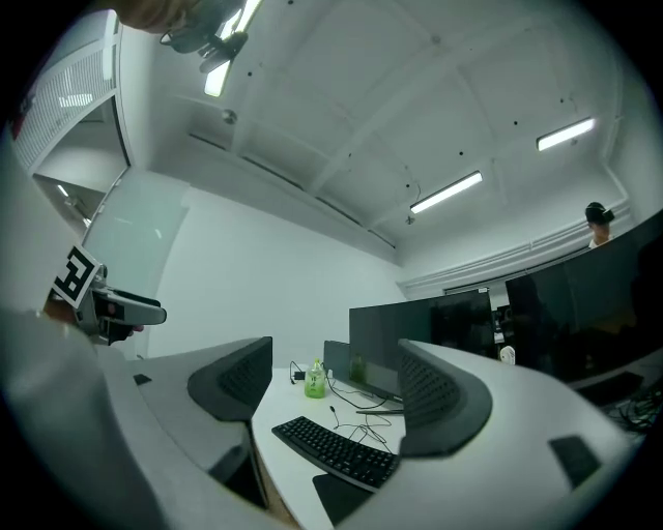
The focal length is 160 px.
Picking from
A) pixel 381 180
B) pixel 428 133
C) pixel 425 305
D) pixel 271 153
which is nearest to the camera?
pixel 425 305

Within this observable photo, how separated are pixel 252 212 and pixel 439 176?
3.088 metres

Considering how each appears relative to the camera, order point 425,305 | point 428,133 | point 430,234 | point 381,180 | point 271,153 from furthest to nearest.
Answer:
point 430,234
point 381,180
point 271,153
point 428,133
point 425,305

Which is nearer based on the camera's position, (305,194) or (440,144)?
(440,144)

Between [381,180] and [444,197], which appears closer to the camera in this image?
[444,197]

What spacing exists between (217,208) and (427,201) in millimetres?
2934

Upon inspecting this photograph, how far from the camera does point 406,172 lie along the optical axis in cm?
231.0

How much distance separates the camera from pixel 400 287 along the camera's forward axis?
11.398 ft

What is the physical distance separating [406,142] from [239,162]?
8.626 feet

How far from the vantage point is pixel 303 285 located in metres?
2.034

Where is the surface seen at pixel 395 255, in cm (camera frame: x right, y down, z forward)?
(170.3, -22.8, 408.3)

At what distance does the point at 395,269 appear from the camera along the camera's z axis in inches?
139.10

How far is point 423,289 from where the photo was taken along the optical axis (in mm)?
3388

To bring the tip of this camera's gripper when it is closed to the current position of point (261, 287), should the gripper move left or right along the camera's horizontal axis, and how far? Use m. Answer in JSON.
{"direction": "left", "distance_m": 0.816}

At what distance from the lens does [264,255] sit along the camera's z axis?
72.46 inches

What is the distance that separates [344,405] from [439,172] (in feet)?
10.692

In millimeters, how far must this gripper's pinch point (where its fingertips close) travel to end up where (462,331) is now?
447

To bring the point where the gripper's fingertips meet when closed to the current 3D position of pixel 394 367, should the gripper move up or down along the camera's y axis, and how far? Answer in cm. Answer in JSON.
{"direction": "down", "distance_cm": 33.3}

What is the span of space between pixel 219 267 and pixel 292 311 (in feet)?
3.239

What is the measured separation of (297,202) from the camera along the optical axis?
8.736 feet

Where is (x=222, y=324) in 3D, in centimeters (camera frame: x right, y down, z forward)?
(-112.4, 62.2, 133.7)

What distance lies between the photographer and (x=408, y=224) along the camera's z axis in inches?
107.00

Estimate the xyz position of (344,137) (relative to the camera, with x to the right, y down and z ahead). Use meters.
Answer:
(0.171, -1.844, 1.909)

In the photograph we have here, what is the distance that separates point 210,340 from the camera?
4.017 ft

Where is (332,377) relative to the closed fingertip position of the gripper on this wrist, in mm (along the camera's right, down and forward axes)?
(2, 721, 817)

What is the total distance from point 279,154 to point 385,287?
10.452ft

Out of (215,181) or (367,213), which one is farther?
(367,213)
